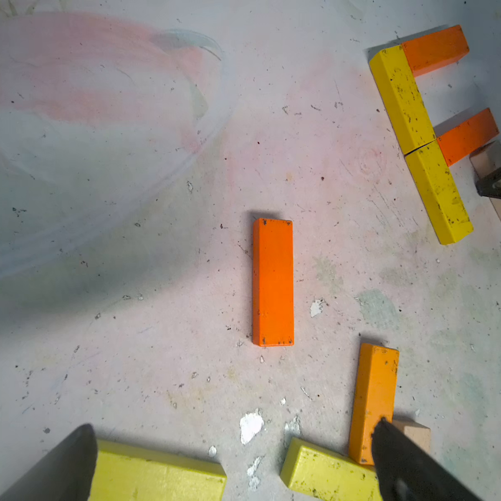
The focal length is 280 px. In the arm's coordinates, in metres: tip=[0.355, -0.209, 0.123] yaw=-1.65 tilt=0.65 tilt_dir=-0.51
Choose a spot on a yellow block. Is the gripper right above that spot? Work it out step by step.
Yellow block: at (138, 474)
Where the gripper would land: (187, 359)
Gap right in the image ≈ -0.031 m
Gap up in the image ≈ -0.061 m
Image right, in the arm's axes = (cos(yaw), sin(yaw)) = (cos(-1.65), sin(-1.65)) = (-0.079, -0.997)
Image up, in the arm's axes = (-sin(yaw), cos(yaw)) = (0.997, -0.079)
Move = gap right × image right + gap up × image up = -0.031 × (-0.079, -0.997) + (-0.061) × (0.997, -0.079) = (-0.058, 0.036) m
Target = tip + move = (0.355, -0.209) + (-0.058, 0.036) = (0.297, -0.173) m
Distance to move = √((-0.058)² + 0.036²) = 0.068 m
Lined up (within 0.02 m)? 0.068 ≥ 0.02, so no
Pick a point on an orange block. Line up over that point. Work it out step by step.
Orange block: at (274, 327)
Where the gripper would land: (187, 359)
Gap right in the image ≈ 0.061 m
Gap up in the image ≈ 0.020 m
Image right, in the arm's axes = (cos(yaw), sin(yaw)) = (cos(-1.65), sin(-1.65)) = (-0.079, -0.997)
Image up, in the arm's axes = (-sin(yaw), cos(yaw)) = (0.997, -0.079)
Move = gap right × image right + gap up × image up = 0.061 × (-0.079, -0.997) + 0.020 × (0.997, -0.079) = (0.015, -0.062) m
Target = tip + move = (0.355, -0.209) + (0.015, -0.062) = (0.370, -0.271) m
Distance to move = √(0.015² + (-0.062)²) = 0.064 m
Lined up before moving (within 0.02 m)? 0.064 ≥ 0.02, so no
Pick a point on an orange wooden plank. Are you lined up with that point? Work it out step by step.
Orange wooden plank: at (436, 49)
Where the gripper would land: (187, 359)
Gap right in the image ≈ 0.229 m
Gap up in the image ≈ 0.262 m
Image right, in the arm's axes = (cos(yaw), sin(yaw)) = (cos(-1.65), sin(-1.65)) = (-0.079, -0.997)
Image up, in the arm's axes = (-sin(yaw), cos(yaw)) = (0.997, -0.079)
Move = gap right × image right + gap up × image up = 0.229 × (-0.079, -0.997) + 0.262 × (0.997, -0.079) = (0.243, -0.249) m
Target = tip + move = (0.355, -0.209) + (0.243, -0.249) = (0.598, -0.458) m
Distance to move = √(0.243² + (-0.249)²) = 0.348 m
Lined up (within 0.02 m)? 0.348 ≥ 0.02, so no
